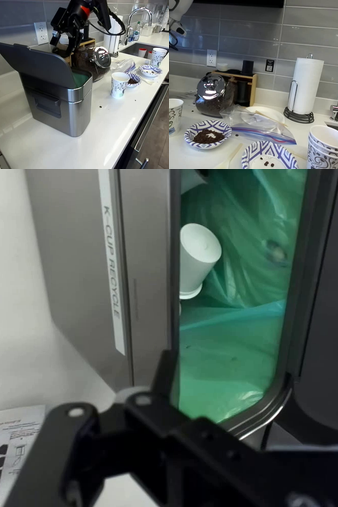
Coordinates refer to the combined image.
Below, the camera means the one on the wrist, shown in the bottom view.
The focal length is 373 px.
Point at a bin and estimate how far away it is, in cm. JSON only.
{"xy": [83, 242], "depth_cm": 24.5}
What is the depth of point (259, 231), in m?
0.264
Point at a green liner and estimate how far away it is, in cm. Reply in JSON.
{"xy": [231, 360], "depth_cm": 31.2}
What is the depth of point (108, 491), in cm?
46.4
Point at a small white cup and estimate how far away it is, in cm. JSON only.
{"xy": [200, 255], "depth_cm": 28.8}
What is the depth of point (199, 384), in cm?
31.9
